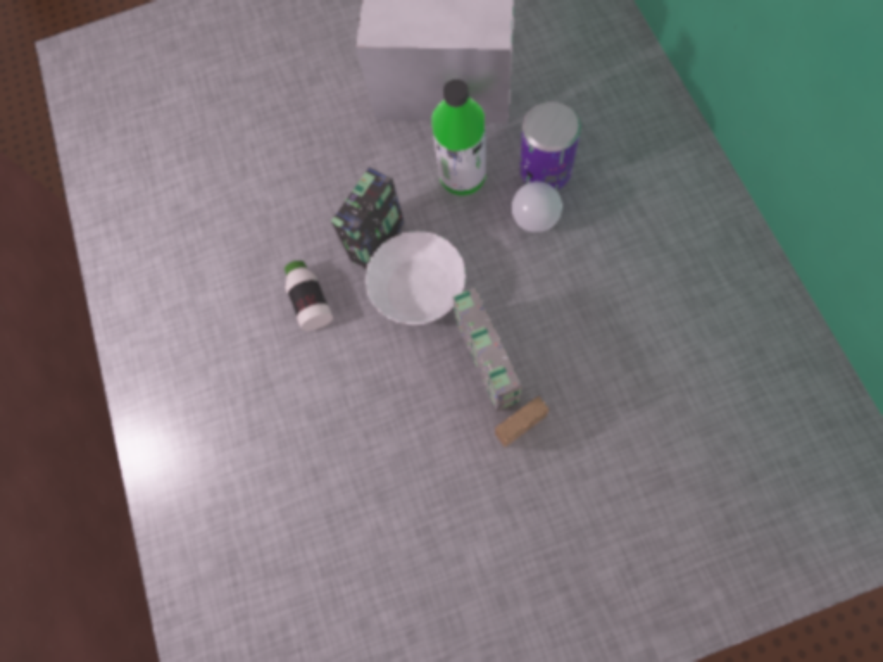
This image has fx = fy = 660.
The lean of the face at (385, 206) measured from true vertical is 1°.
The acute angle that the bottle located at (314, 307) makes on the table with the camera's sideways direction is 66°.
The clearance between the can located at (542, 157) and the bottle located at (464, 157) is 4.8 cm.
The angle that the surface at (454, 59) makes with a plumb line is 0°.
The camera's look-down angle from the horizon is 72°.
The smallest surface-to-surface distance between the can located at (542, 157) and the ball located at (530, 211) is 0.8 cm.
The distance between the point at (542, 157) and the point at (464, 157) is 10.0 cm.
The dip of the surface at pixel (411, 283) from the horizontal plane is 0°.
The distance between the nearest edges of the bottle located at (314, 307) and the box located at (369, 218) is 5.2 cm.
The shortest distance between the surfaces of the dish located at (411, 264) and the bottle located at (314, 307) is 5.8 cm.
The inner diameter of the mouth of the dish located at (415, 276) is 12.9 cm.
